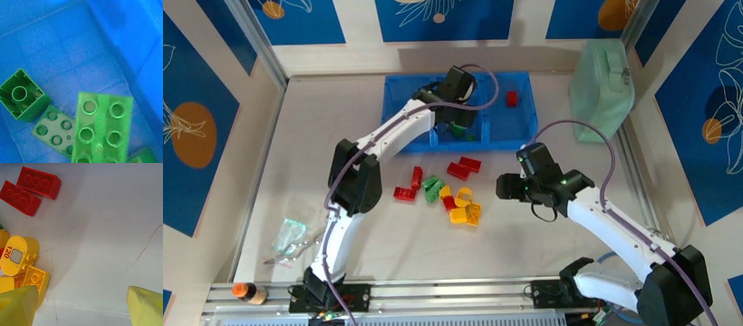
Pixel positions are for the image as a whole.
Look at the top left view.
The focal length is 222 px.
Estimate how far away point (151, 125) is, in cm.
20.3
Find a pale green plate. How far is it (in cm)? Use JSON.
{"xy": [54, 130], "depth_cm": 19.6}
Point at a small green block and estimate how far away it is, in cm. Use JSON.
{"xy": [21, 95], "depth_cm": 19.1}
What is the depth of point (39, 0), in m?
0.212
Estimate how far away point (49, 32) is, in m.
0.236
